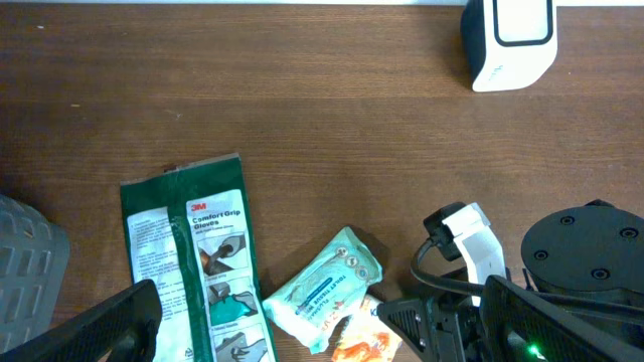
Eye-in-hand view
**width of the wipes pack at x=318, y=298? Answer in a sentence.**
I'd say 6.1cm.

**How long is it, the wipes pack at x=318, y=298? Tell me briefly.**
Around 11.4cm long.

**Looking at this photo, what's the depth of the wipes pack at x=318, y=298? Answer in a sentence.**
It's roughly 31.8cm from the lens.

